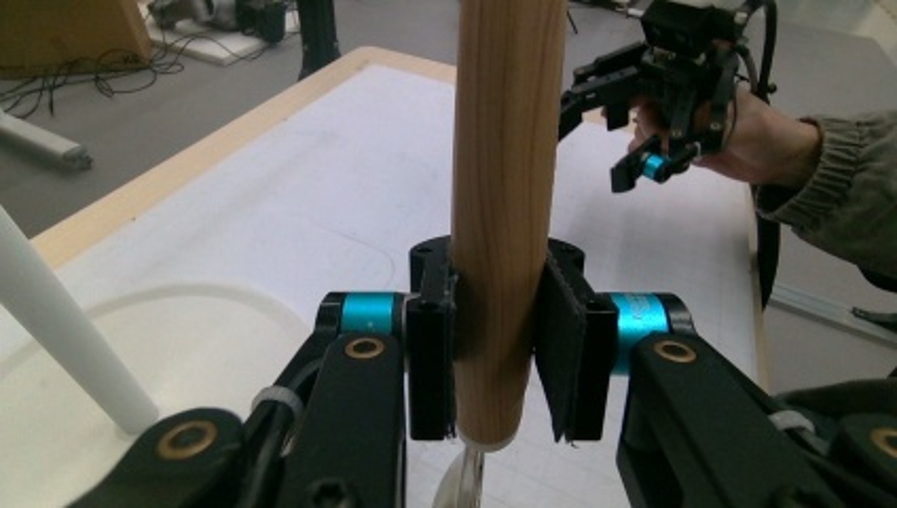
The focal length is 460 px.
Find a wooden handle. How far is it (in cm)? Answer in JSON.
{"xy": [513, 28], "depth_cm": 7.2}
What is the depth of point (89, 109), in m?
1.673
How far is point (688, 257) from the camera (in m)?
0.412
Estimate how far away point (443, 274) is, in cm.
8.9
